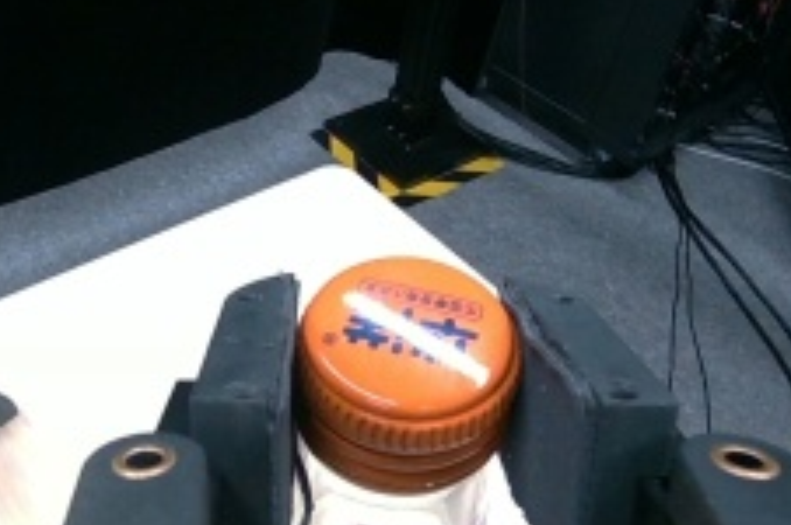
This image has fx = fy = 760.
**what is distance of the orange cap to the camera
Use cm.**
About 9.0 cm

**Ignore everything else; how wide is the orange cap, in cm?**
About 2.5 cm

